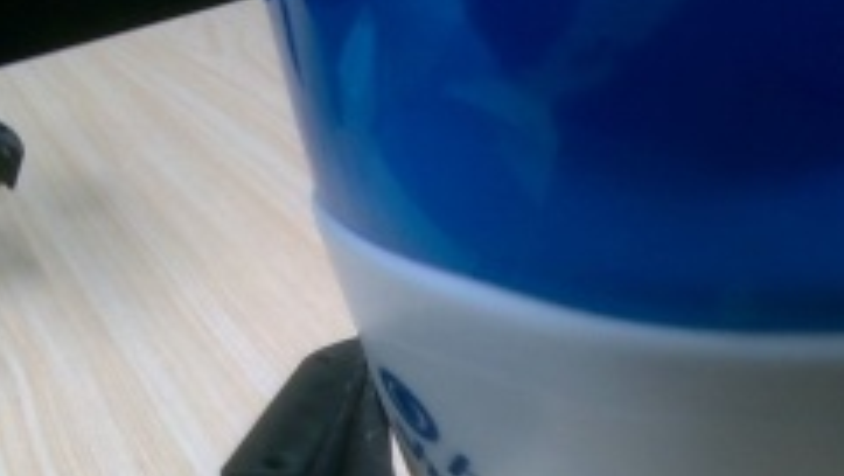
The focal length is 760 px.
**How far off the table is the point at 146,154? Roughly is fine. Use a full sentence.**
The point at 146,154 is 0.00 m above the table.

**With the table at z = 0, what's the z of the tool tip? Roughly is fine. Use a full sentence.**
The tool tip's height over the table is 0.09 m.

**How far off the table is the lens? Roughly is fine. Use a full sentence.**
The lens's height over the table is 0.17 m.

